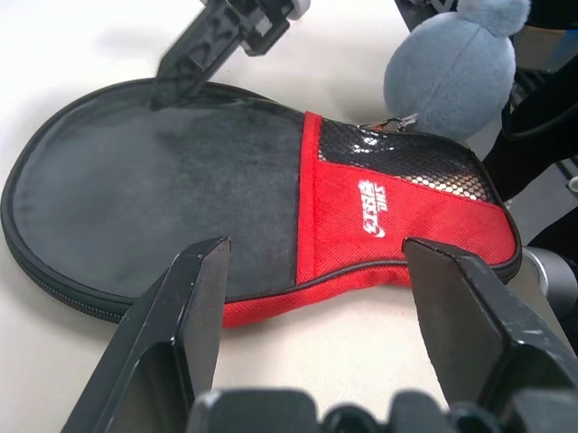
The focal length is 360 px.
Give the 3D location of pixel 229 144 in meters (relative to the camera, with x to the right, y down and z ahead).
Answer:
(-0.036, -0.047, 0.220)

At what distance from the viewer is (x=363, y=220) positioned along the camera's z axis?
7.44 inches

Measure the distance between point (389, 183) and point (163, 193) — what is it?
5.07 inches

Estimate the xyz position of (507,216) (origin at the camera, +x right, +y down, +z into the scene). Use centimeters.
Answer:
(13.5, -0.3, 21.7)

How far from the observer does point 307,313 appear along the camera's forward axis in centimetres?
17.0

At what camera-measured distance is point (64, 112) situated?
8.11 inches

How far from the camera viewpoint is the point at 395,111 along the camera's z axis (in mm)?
267

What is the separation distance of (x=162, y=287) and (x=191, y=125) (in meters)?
0.174

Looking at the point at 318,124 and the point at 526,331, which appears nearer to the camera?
the point at 526,331

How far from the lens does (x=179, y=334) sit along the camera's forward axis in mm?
61

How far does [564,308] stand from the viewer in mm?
266

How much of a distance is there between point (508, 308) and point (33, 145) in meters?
0.226

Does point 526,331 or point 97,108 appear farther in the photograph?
point 97,108

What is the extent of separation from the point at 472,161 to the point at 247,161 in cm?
15.3

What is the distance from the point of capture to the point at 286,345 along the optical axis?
0.533ft

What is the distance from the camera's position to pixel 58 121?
0.203m

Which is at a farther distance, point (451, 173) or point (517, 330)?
point (451, 173)
